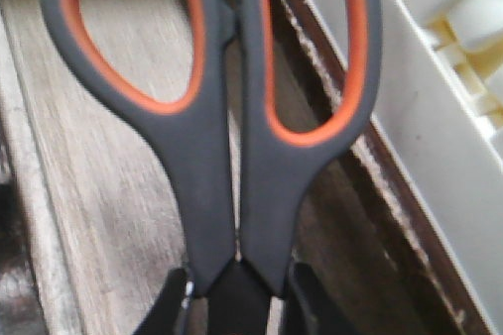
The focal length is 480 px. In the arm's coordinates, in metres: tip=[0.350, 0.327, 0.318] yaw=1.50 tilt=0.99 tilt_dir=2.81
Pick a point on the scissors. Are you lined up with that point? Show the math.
Scissors: pixel (239, 268)
Spot straight below the gripper: (233, 302)
Gap right in the picture ≈ -0.005 m
Gap up in the picture ≈ 0.002 m
Picture right, in the arm's axes = (cos(yaw), sin(yaw)) = (cos(1.50), sin(1.50)) = (0.071, 0.997)
Picture up, in the arm's axes = (-sin(yaw), cos(yaw)) = (-0.997, 0.071)
Move = gap right × picture right + gap up × picture up = -0.005 × (0.071, 0.997) + 0.002 × (-0.997, 0.071) = (-0.002, -0.005) m
New position = tip + move = (0.350, 0.327) + (-0.002, -0.005) = (0.348, 0.322) m
Distance to move = √((-0.002)² + (-0.005)²) = 0.005 m
Lined up (within 0.02 m)? 0.005 < 0.02, so yes
